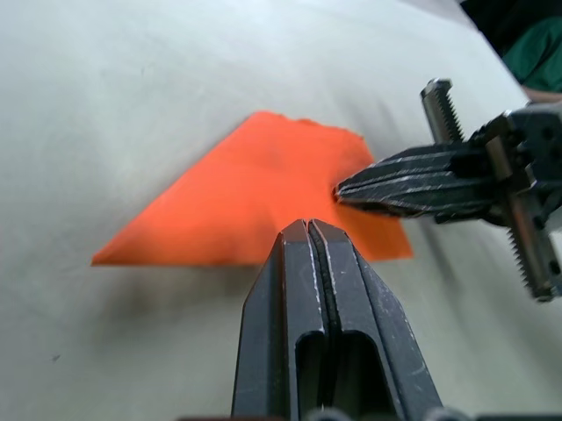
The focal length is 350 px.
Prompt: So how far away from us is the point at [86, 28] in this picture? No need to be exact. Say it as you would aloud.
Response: thirteen centimetres

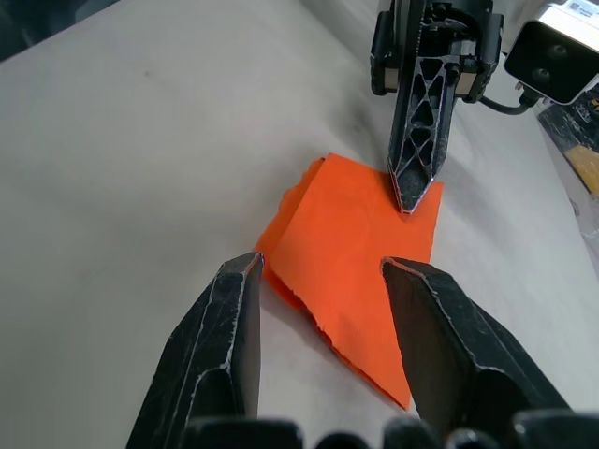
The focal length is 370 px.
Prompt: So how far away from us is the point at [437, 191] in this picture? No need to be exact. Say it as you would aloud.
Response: twenty centimetres

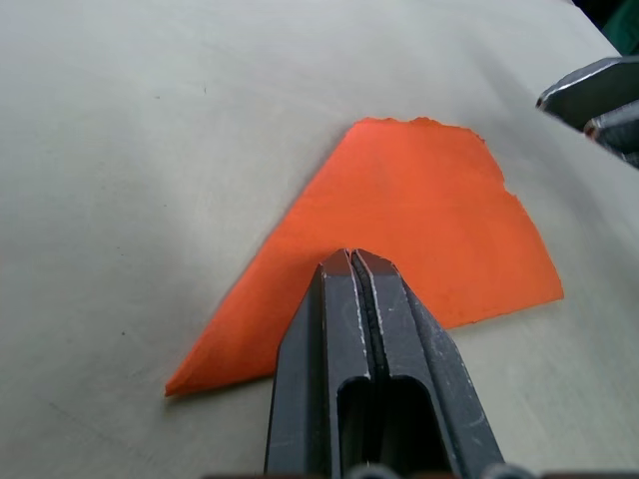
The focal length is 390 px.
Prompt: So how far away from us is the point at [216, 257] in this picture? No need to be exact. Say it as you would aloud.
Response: nine centimetres

